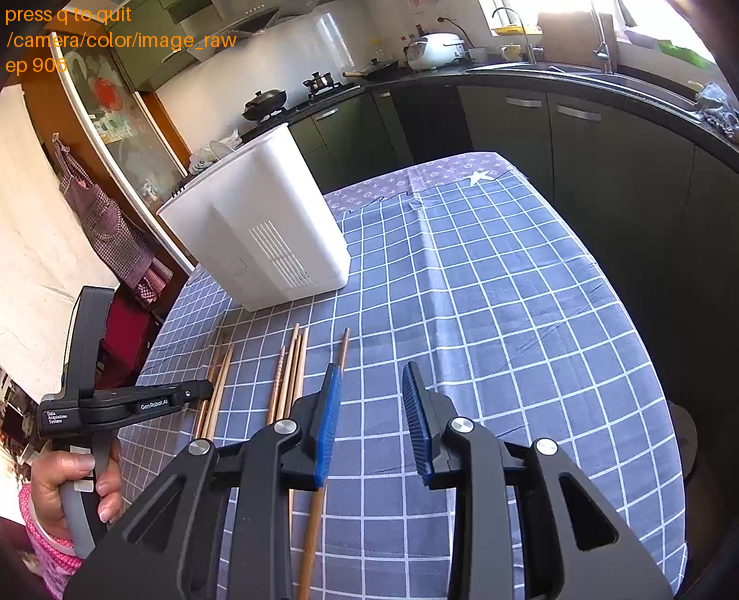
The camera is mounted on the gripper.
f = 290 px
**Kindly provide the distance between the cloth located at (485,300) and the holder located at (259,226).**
I get 19.1 cm.

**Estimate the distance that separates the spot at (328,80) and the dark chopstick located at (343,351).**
About 198.9 cm, straight-line.

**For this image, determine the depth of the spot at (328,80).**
Roughly 145.4 cm.

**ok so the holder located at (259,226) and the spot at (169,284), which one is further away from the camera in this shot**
The spot at (169,284) lies farther out.

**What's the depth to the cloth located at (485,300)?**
Estimated at 20.6 cm.

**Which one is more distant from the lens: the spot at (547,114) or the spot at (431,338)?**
The spot at (547,114) lies farther out.

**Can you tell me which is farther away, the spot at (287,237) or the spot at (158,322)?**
I think the spot at (158,322).

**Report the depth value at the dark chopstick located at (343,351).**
I'd say 22.0 cm.

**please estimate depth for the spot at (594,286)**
Roughly 17.0 cm.

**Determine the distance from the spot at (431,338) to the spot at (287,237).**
Around 14.2 cm, point to point.

